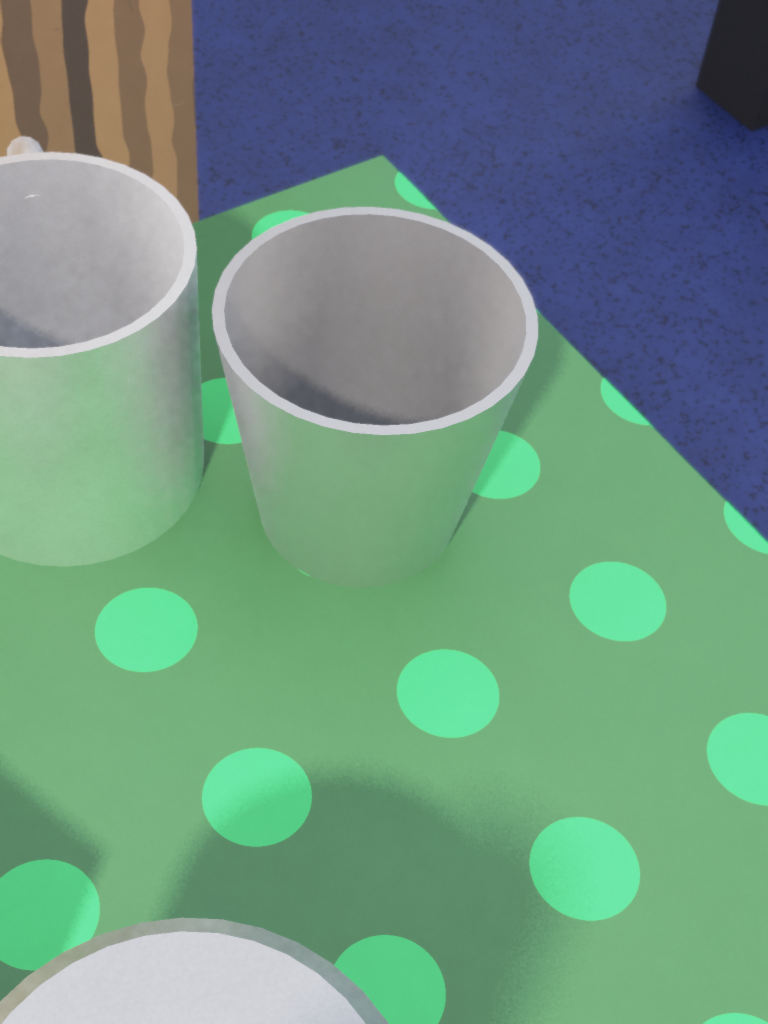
The mug at [106, 397] is how far from the camera in cm? Return JSON. -> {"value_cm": 36.2}
Farther one, pixel [17, 385] or pixel [70, 565]? Return JSON. -> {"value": "pixel [70, 565]"}
What depth does the camera see pixel [91, 420] at in cm? Return JSON. -> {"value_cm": 36.6}
the camera and pixel [349, 355] more than 100 cm apart? Return JSON. -> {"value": false}
Distance of pixel [694, 643] relative to the cup at [371, 359] in cm? Return JSON. -> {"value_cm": 12.1}
